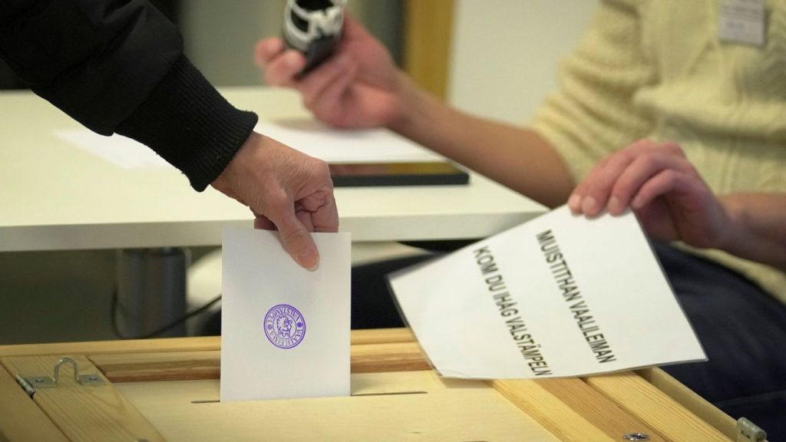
Question: How long is the metal latch at 53,382 in reality?
Answer: 0.07 metres

Question: How far is the white paper on table at 547,303 to the metal latch at 53,382?
Answer: 0.46 metres

